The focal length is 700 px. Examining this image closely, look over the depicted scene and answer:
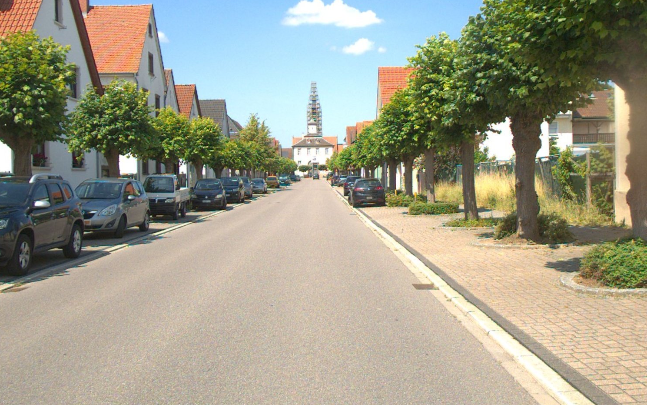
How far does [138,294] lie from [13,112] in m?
8.07

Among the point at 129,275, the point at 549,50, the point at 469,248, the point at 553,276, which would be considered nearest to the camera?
the point at 549,50

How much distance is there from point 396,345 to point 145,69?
39.5m

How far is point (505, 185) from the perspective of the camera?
91.8ft

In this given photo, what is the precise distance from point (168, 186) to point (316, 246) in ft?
47.5

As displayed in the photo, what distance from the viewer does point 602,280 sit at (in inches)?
353

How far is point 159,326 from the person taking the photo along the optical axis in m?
7.45

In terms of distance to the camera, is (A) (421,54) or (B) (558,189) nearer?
(A) (421,54)

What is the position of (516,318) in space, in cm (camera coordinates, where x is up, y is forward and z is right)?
(-120, 770, 212)

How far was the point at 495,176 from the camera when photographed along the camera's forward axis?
31055 millimetres

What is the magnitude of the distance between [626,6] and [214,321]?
5.55 metres

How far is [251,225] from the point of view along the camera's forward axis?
2336 centimetres

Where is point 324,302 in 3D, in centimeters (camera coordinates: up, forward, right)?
(-119, 881, 2)

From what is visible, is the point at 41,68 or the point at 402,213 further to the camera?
the point at 402,213

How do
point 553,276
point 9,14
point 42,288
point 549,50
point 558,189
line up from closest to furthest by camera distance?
point 549,50 < point 553,276 < point 42,288 < point 558,189 < point 9,14

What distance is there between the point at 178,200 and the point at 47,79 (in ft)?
41.0

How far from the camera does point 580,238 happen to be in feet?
45.9

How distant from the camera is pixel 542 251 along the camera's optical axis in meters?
12.9

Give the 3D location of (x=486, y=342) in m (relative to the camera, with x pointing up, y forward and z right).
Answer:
(-1.29, 6.83, 1.58)

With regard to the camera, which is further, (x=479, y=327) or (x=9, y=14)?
(x=9, y=14)

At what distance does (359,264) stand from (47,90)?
28.0 feet

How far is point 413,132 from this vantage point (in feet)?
87.9

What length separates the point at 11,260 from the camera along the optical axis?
38.6 feet
